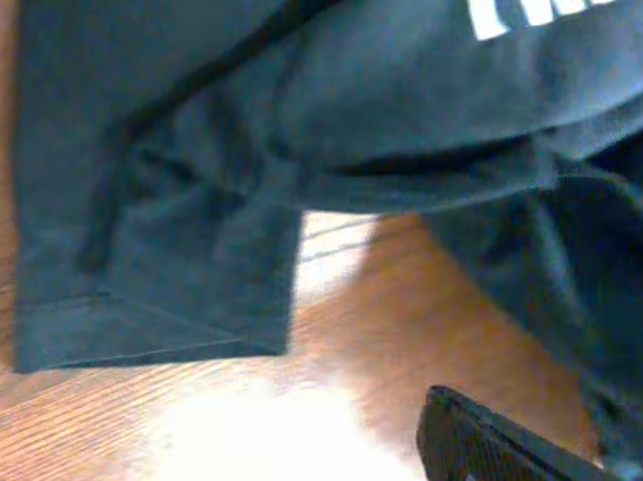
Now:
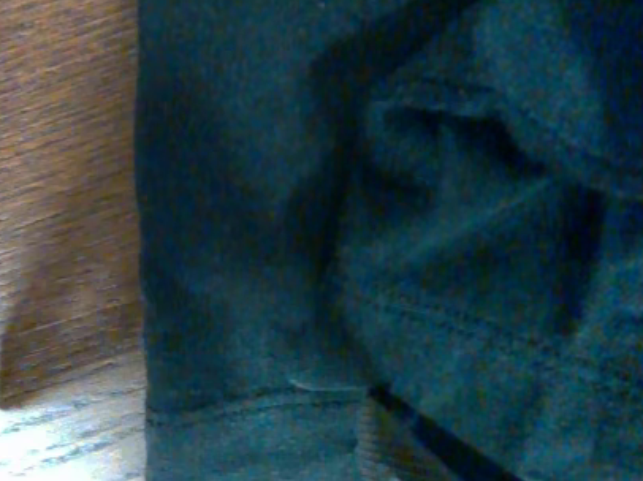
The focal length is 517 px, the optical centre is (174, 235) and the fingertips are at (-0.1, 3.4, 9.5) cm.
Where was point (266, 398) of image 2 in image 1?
[83, 298]
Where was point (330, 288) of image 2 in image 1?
[115, 238]
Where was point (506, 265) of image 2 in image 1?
[185, 222]
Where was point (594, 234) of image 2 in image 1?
[219, 208]
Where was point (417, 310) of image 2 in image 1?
[151, 246]
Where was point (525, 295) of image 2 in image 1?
[193, 237]
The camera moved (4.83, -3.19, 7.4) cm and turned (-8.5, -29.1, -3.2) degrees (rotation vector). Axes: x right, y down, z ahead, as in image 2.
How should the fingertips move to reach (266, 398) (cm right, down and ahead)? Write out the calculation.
In image 1: (83, 298)
Lens distortion: small
Corrected for the turn = (83, 298) rotated by (8.5, 29.1, 3.2) degrees = (352, 223)
Disparity in y = 223 - 398 = -175 px
Pixels from centre = 223 - 235 = -12 px
Depth = (focal length · move down - pixels from centre · move ahead) / disparity = (517 · (-3.19) - (-12) · 7.4) / (-175) = (-1649.23 - (-88.8)) / (-175) = -1560.43 / (-175) = 8.9 cm
Right of the camera = (x - centre x) · depth / focal length = (266 - 174) · 8.9 / 517 = 1.6 cm
Down from the camera = (y - centre y) · depth / focal length = (398 - 235) · 8.9 / 517 = 2.8 cm
From the fingertips = (right, down, depth) - fingertips = (1.6, 2.8, 8.9) - (-0.1, 3.4, 9.5) = (1.7, -0.6, -0.6) cm
Between the fingers? yes
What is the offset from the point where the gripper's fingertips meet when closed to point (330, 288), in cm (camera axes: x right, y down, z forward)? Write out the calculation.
In image 1: (115, 238)
Lens distortion: small
Corrected for the turn = (115, 238) rotated by (8.5, 29.1, 3.2) degrees = (393, 161)
Disparity in y = 161 - 288 = -127 px
Pixels from centre = 161 - 235 = -74 px
Depth = (focal length · move down - pixels from centre · move ahead) / disparity = (517 · (-3.19) - (-74) · 7.4) / (-127) = (-1649.23 - (-547.6)) / (-127) = -1101.63 / (-127) = 8.7 cm
Right of the camera = (x - centre x) · depth / focal length = (330 - 174) · 8.7 / 517 = 2.6 cm
Down from the camera = (y - centre y) · depth / focal length = (288 - 235) · 8.7 / 517 = 0.9 cm
From the fingertips = (right, down, depth) - fingertips = (2.6, 0.9, 8.7) - (-0.1, 3.4, 9.5) = (2.7, -2.5, -0.8) cm
Between the fingers? no
